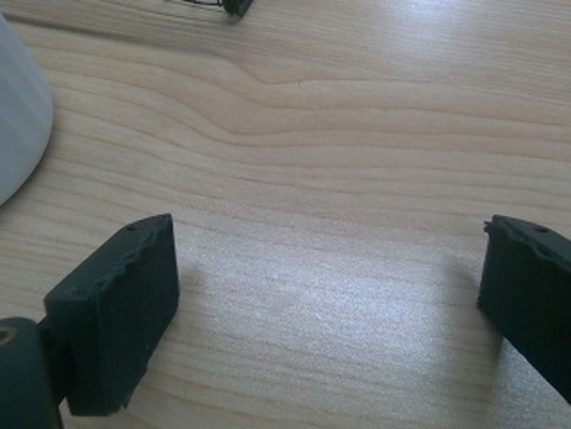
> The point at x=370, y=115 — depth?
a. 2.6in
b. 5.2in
b
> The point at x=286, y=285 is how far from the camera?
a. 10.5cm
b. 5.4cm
a
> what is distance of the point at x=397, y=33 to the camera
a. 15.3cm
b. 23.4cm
a
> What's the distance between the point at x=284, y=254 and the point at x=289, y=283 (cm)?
0.8cm
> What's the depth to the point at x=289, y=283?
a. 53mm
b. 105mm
b
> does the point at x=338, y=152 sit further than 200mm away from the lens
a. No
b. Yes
a
